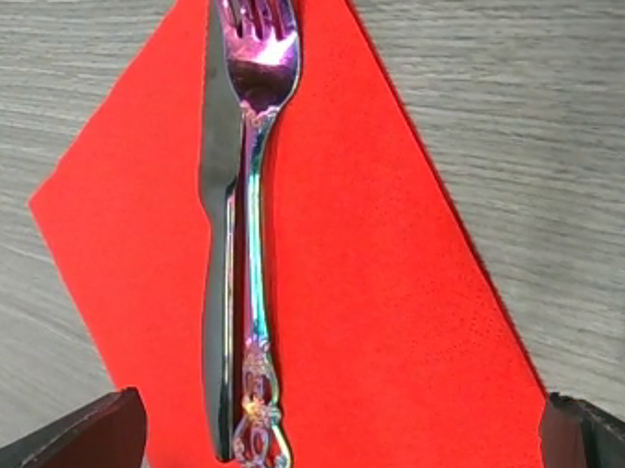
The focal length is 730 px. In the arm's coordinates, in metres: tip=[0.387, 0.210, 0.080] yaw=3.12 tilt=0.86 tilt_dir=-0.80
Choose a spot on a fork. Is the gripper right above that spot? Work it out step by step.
Fork: pixel (252, 160)
Where the gripper would land: (493, 337)
Gap right in the picture ≈ -0.085 m
Gap up in the picture ≈ 0.042 m
Picture right, in the arm's axes = (cos(yaw), sin(yaw)) = (cos(3.12), sin(3.12)) = (-1.000, 0.022)
Picture up, in the arm's axes = (-sin(yaw), cos(yaw)) = (-0.022, -1.000)
Move = gap right × picture right + gap up × picture up = -0.085 × (-1.000, 0.022) + 0.042 × (-0.022, -1.000) = (0.084, -0.044) m
Goal = tip + move = (0.387, 0.210) + (0.084, -0.044) = (0.471, 0.166) m
Length of the move = √(0.084² + (-0.044)²) = 0.095 m
Lined up (within 0.02 m)? 0.095 ≥ 0.02, so no
